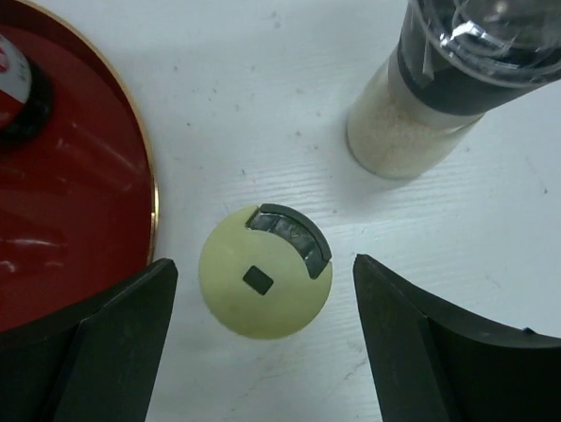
The camera is separated from the spot at pixel <512, 392> by 5.3 centimeters.
The camera depth at the spot at pixel <501, 179> is 24.1 centimeters.
Going straight from the spot at pixel <11, 214> to the spot at pixel <218, 339> covers 15.4 centimeters.
The estimated depth of the spot at pixel <41, 78> from the camera is 23.0 centimeters.
The spot at pixel <247, 403> sits 22.0 centimeters from the camera.
Seen from the camera, the spot at pixel <218, 339> lies at a depth of 22.5 centimeters.
The spot at pixel <11, 214> has a depth from the camera of 23.2 centimeters.
